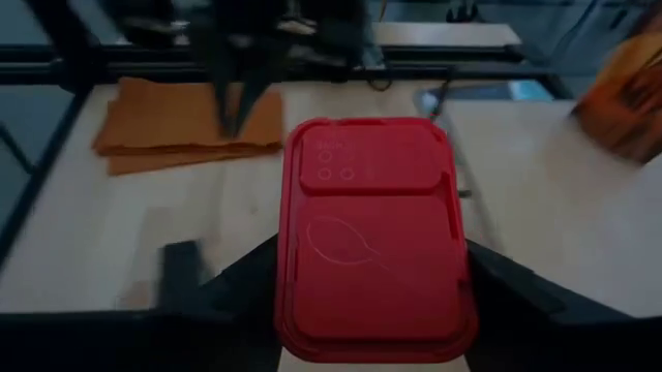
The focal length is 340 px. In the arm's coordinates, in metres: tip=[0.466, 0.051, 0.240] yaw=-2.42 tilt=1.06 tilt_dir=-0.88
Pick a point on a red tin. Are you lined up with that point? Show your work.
Red tin: pixel (372, 236)
Where the gripper would land if lowered vertically: (365, 245)
Error right in the image ≈ -0.003 m
Error up in the image ≈ -0.012 m (as if seen from straight overhead; perspective puts the point's pixel above the landing spot)
Image right, in the arm's axes = (cos(yaw), sin(yaw)) = (cos(-2.42), sin(-2.42)) = (-0.751, -0.661)
Image up, in the arm's axes = (-sin(yaw), cos(yaw)) = (0.661, -0.751)
Move = error right * image right + error up * image up = -0.003 * (-0.751, -0.661) + (-0.012) * (0.661, -0.751) = (-0.006, 0.011) m
Target = tip + move = (0.466, 0.051) + (-0.006, 0.011) = (0.460, 0.062) m
Distance to move = sqrt((-0.006)^2 + 0.011^2) = 0.013 m
Lined up (within 0.02 m)? 0.013 < 0.02, so yes
